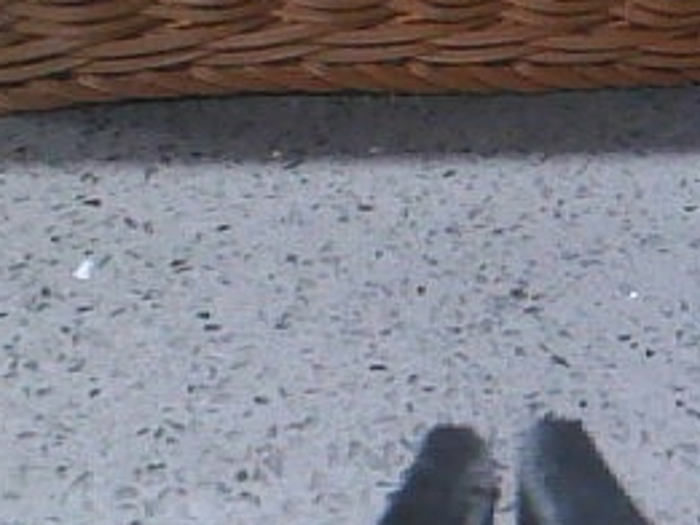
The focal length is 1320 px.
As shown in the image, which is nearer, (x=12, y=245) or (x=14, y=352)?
(x=14, y=352)

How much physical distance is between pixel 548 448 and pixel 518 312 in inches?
4.02

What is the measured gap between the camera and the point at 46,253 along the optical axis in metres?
0.22

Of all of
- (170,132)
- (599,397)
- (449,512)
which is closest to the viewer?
(449,512)

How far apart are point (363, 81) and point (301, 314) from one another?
0.06 m

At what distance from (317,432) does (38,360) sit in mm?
43

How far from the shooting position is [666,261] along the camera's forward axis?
21.6 centimetres

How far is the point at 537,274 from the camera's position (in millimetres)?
214

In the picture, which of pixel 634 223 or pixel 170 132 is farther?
pixel 170 132

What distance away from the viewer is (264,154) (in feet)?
0.80

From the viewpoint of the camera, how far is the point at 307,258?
217 millimetres

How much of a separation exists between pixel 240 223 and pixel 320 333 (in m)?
0.03

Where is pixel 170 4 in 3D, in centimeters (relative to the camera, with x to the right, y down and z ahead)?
(-3.0, -4.4, 22.9)

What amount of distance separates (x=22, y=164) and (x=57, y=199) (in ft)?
0.04

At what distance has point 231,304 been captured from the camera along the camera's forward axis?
0.684ft

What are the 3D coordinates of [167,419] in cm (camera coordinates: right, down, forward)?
(-2.5, 2.2, 18.9)

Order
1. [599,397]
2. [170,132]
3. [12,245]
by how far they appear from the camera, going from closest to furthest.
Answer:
[599,397]
[12,245]
[170,132]

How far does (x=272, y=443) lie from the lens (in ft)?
0.61

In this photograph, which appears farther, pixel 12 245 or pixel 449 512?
pixel 12 245

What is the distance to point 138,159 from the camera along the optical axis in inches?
9.49

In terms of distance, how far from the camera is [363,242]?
220 mm

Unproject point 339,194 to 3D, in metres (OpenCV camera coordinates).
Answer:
(-0.002, -0.012, 0.232)
